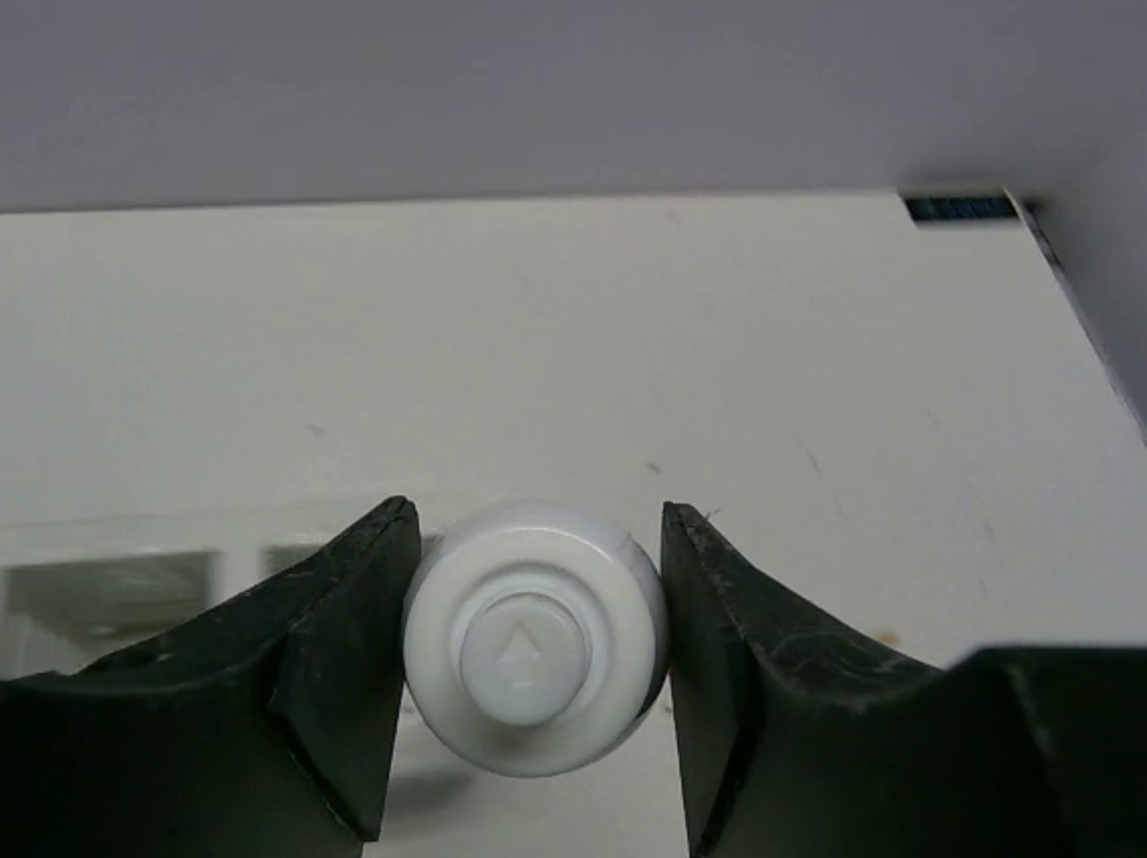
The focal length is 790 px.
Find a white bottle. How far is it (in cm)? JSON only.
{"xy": [535, 635], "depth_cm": 11.5}
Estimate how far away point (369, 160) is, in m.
0.510
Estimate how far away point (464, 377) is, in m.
0.501
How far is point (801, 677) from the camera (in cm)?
6.7
